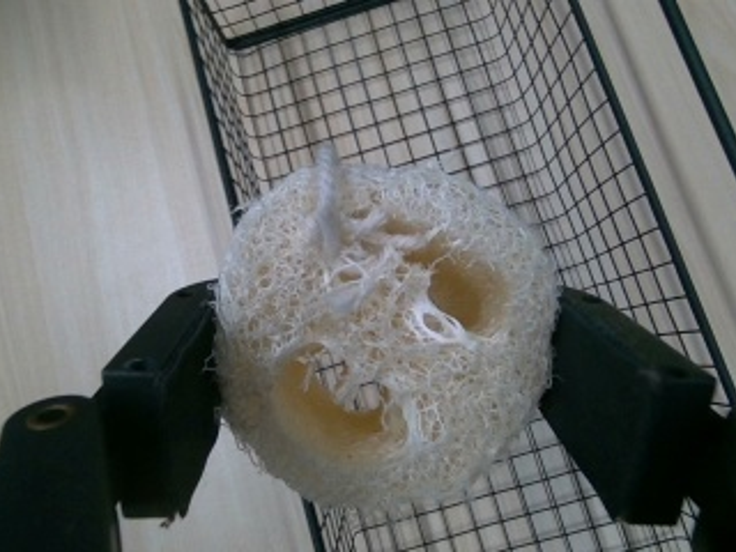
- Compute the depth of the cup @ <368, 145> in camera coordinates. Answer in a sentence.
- The camera can't see the cup from here.
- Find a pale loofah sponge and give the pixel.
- <385, 339>
